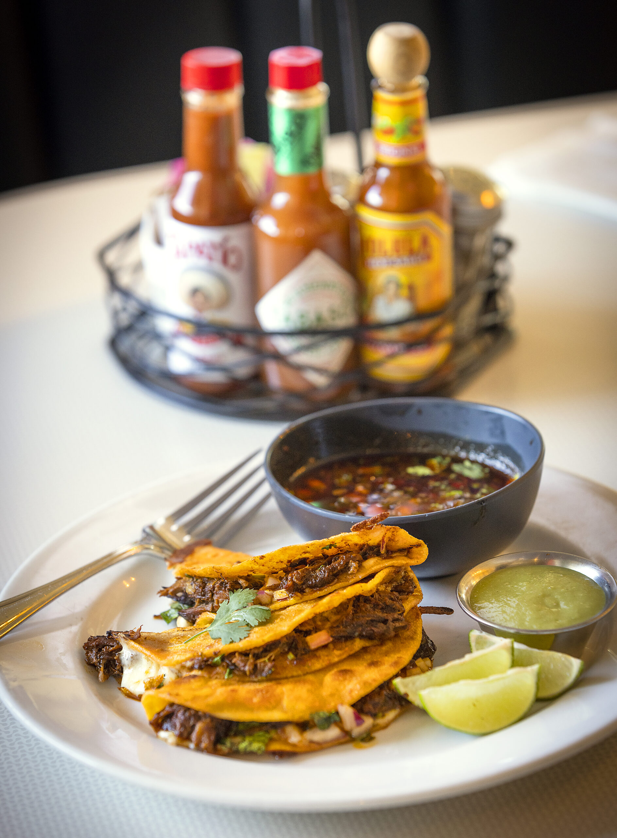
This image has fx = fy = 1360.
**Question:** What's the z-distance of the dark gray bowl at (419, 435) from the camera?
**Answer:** approximately 0.647 m

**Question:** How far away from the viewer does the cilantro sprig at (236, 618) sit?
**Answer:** approximately 0.517 m

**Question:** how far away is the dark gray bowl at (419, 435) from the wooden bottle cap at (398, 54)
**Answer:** approximately 0.190 m

